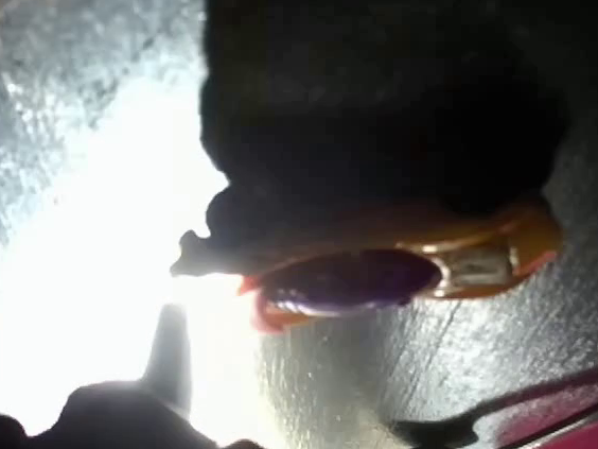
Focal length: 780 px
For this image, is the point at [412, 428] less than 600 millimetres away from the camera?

Yep.

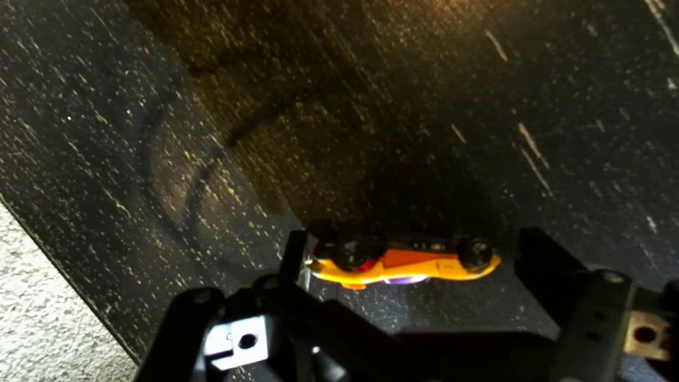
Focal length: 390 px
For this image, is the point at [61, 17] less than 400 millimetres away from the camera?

Yep.

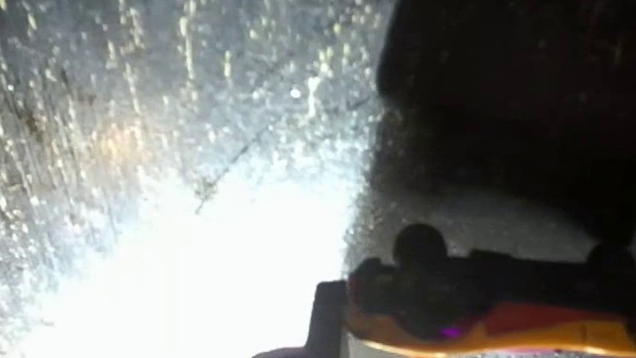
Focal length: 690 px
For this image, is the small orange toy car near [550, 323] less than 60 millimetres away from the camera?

Nope.

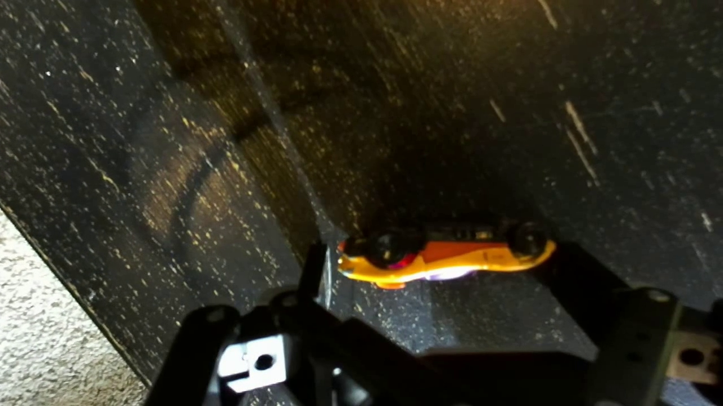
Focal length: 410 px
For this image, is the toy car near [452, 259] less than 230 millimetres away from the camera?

Yep.

